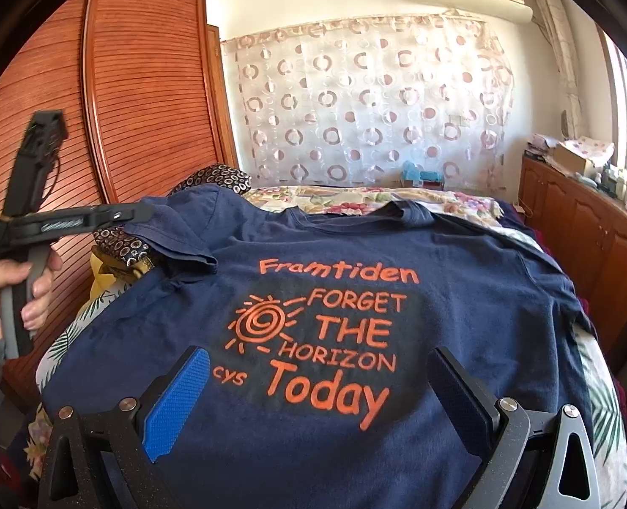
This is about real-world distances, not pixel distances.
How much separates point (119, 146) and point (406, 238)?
949mm

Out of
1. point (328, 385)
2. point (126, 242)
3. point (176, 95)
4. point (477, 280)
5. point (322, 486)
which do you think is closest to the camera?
point (322, 486)

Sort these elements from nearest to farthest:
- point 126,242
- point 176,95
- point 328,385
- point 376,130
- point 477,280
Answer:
1. point 328,385
2. point 477,280
3. point 126,242
4. point 176,95
5. point 376,130

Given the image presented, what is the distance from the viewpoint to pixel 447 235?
34.3 cm

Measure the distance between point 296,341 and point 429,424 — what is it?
0.424ft

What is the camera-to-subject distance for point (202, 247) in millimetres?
332

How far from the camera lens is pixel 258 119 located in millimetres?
2002

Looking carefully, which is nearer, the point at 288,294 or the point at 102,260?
the point at 288,294

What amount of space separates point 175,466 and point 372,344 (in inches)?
7.16

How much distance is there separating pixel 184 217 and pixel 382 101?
184.9 cm

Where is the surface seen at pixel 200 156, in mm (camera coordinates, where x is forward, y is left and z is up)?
(1118, 539, 478)

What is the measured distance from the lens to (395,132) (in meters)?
1.764

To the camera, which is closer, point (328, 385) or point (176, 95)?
point (328, 385)

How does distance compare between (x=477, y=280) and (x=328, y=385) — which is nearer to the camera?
(x=328, y=385)

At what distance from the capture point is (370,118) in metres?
1.761

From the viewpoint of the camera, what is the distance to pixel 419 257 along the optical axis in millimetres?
308

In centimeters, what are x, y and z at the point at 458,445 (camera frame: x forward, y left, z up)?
(11.2, -9.1, -11.7)

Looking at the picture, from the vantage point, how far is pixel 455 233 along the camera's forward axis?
342 mm

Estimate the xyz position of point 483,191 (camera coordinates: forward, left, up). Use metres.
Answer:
(1.705, -1.314, 0.525)

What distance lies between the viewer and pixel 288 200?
1.316 meters

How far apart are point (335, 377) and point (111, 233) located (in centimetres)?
38.1

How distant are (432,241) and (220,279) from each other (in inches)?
11.08

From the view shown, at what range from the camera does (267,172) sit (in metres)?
2.240
